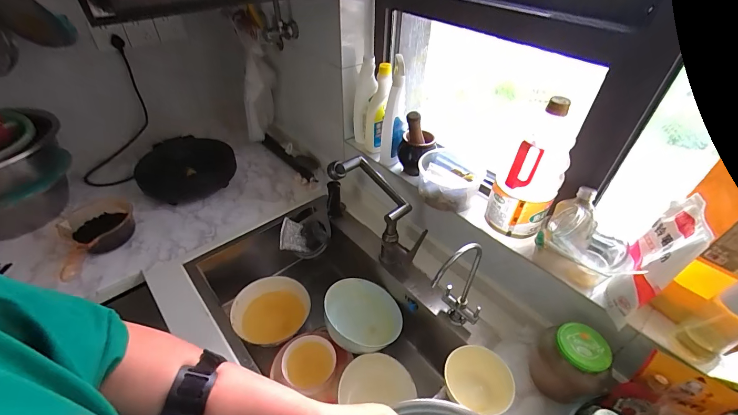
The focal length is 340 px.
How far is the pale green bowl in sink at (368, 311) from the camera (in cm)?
83.4
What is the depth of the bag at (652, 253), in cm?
52.4
